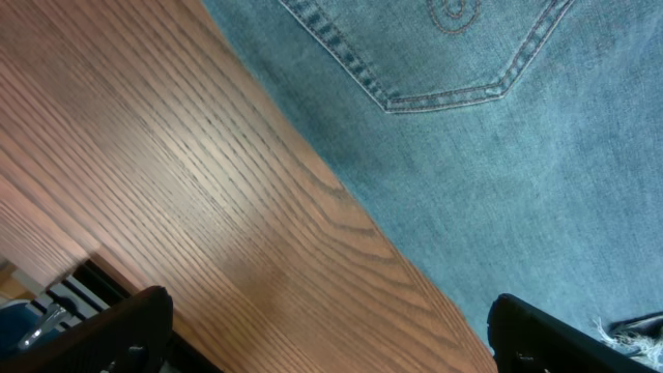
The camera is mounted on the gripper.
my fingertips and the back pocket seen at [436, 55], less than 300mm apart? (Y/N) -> Y
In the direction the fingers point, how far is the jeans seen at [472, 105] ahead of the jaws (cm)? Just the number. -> 13.1
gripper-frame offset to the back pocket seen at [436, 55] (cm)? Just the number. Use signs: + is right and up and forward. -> (5.9, 5.6, 13.2)
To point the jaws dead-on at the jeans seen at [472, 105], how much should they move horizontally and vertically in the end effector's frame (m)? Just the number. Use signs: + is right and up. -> (0.084, 0.028)
